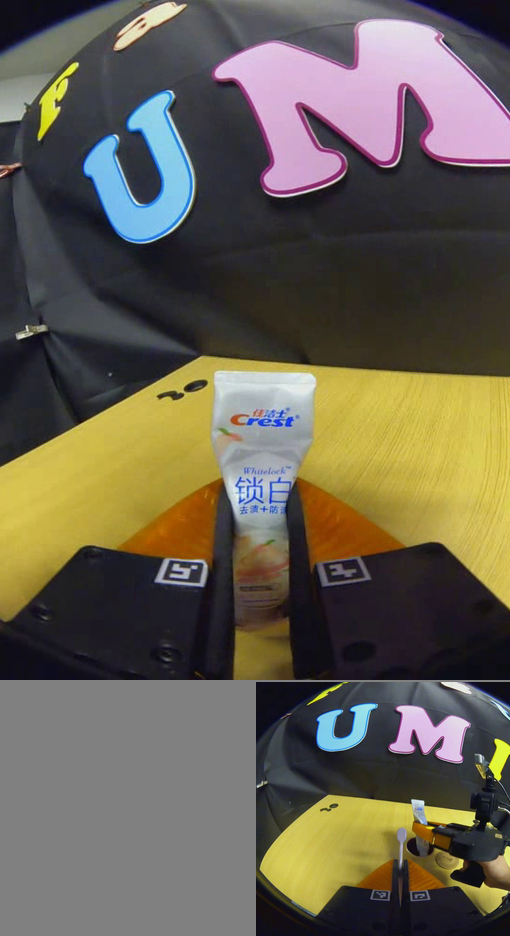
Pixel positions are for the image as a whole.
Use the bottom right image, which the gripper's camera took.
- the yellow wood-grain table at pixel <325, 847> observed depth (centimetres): 34.3
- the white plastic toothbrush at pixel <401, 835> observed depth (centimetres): 15.3
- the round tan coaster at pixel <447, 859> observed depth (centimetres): 30.8
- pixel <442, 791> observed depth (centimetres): 53.4
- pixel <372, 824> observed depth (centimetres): 47.6
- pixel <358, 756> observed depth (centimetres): 47.9
